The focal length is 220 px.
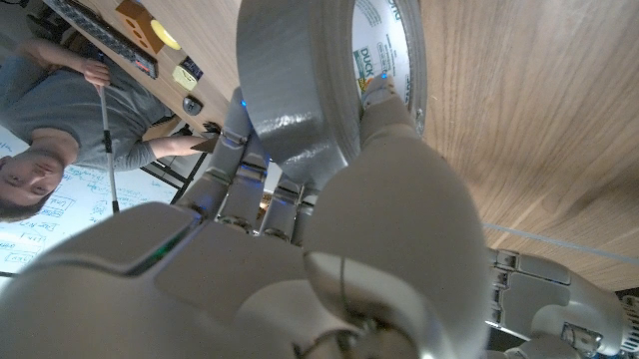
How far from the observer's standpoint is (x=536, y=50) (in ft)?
0.57

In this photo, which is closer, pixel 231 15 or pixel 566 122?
pixel 566 122

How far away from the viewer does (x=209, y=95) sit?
78.0 cm

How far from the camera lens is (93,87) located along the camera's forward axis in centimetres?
99.1

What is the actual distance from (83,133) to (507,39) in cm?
142.6

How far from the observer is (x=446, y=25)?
0.19m

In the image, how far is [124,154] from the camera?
1.07m

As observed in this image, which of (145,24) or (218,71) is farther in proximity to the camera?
(145,24)

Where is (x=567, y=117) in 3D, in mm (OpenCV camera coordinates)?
(238, -59, 208)

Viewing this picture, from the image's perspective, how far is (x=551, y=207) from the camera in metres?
0.33

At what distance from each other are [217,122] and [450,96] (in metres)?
0.94

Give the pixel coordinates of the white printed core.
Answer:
(384, 50)

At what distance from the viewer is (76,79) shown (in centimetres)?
97.7

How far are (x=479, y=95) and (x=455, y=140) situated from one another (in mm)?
79

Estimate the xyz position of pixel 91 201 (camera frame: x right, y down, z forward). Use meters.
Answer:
(-1.456, 0.103, 1.440)

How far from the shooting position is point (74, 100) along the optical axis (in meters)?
0.97

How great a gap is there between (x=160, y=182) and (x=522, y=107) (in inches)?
78.78

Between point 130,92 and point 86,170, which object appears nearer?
point 130,92
